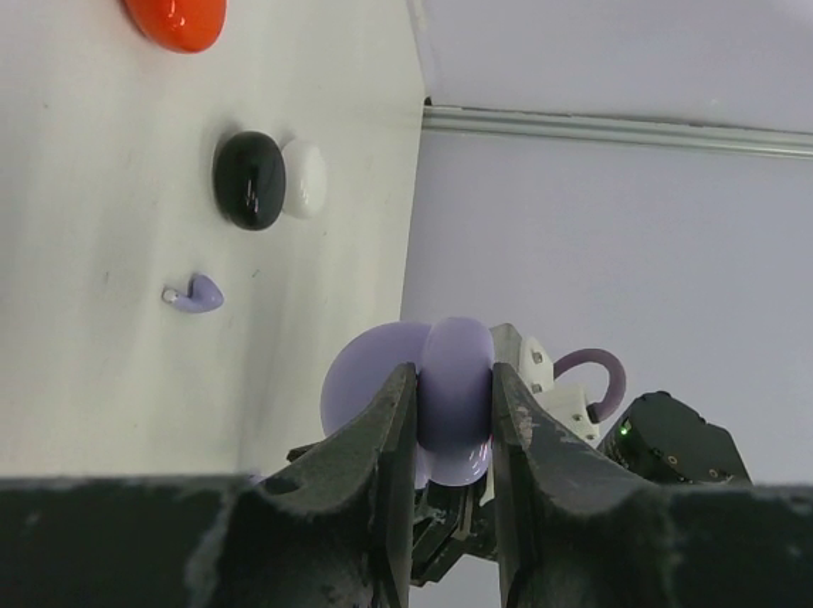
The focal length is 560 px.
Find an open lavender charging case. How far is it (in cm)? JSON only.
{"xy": [426, 410], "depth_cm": 13.7}
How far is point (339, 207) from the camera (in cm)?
46.9
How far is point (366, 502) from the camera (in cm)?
6.7
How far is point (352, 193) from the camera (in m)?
0.501
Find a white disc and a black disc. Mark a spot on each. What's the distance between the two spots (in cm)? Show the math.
White disc: at (304, 179), depth ≈ 33.0 cm
Black disc: at (250, 179), depth ≈ 26.1 cm
Gap across the image ≈ 1.6 cm
Depth gap = 33.0 - 26.1 = 6.9 cm
Straight-line distance = sqrt(gap across the image^2 + depth gap^2) = sqrt(1.6^2 + 6.9^2) = 7.1 cm
